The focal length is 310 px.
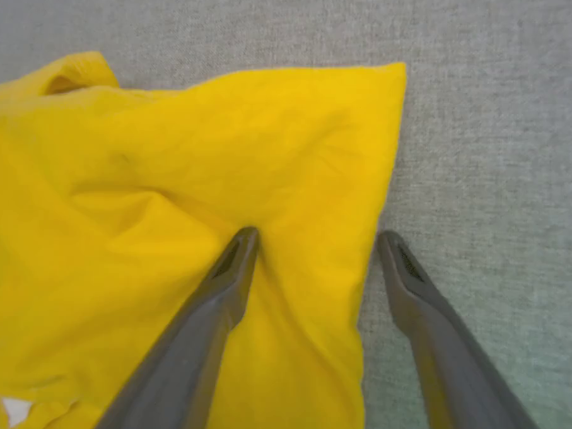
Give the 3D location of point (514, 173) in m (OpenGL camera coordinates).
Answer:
(0.064, 0.011, -0.082)

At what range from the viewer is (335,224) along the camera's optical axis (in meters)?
0.091

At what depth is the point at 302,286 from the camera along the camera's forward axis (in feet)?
0.310

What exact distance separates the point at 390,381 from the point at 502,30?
0.110 m

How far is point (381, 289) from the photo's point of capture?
94mm

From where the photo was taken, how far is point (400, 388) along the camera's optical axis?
90mm

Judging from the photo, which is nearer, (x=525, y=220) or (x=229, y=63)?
(x=525, y=220)

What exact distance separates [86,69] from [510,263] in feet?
0.524

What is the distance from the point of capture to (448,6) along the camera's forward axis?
0.306 feet

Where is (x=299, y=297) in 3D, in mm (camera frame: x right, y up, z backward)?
(4, -25, -95)

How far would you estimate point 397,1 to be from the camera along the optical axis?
0.100m

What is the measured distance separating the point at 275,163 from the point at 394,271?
0.153ft

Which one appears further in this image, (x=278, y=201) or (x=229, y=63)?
(x=229, y=63)

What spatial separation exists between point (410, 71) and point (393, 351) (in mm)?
87

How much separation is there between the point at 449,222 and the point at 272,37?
9.2 cm

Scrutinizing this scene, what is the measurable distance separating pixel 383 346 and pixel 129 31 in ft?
0.567

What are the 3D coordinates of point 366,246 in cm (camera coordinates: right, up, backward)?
(2.4, -1.0, -9.1)

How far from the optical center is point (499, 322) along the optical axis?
81mm

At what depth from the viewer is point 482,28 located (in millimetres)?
89

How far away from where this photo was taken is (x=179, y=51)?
134 mm

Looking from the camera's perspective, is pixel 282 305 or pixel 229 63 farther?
pixel 229 63
